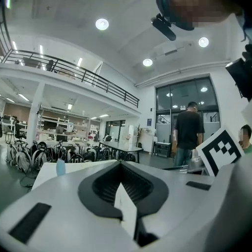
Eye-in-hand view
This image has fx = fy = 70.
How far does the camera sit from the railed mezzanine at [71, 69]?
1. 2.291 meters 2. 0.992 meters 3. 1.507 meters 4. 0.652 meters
1.

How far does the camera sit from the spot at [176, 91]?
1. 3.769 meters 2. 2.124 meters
1.

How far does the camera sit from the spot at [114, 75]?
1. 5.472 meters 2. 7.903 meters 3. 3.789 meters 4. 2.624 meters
3.

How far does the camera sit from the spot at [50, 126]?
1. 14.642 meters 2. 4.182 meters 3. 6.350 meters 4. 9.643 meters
2.

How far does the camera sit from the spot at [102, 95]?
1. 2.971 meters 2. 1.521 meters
1.

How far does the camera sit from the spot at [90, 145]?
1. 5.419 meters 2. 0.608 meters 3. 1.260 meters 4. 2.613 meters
4.

